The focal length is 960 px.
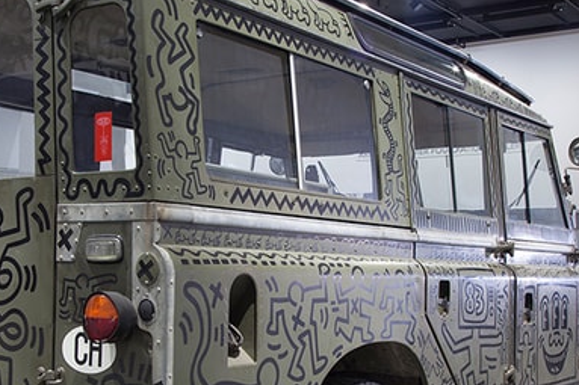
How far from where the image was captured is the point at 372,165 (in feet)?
13.9

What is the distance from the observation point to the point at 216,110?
3382 mm

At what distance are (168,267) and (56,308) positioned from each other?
1.59 feet

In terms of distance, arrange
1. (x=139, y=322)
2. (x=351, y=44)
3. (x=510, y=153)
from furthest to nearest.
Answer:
1. (x=510, y=153)
2. (x=351, y=44)
3. (x=139, y=322)

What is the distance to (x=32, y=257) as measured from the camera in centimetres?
324

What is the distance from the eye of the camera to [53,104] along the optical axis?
10.7 feet

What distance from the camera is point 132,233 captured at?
3030 millimetres

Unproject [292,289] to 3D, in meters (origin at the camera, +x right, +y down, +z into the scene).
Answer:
(0.01, 0.35, 3.42)

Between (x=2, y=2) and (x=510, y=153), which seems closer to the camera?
(x=2, y=2)

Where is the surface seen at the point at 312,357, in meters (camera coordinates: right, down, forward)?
(0.08, 0.60, 3.48)

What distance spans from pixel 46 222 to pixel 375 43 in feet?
6.15

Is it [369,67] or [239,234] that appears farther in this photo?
[369,67]

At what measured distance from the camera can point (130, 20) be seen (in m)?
3.13

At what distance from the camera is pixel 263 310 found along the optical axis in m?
3.27

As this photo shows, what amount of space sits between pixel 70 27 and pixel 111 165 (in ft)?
1.64

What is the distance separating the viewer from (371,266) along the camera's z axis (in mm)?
3930

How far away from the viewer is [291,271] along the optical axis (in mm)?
3438

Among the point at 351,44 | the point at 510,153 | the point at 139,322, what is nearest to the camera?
the point at 139,322

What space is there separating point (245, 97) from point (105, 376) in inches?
45.2

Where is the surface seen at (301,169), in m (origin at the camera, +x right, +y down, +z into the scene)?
(0.05, -0.09, 3.75)

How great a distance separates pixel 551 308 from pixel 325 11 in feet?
8.01

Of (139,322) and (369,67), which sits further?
(369,67)

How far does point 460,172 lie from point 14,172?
97.1 inches
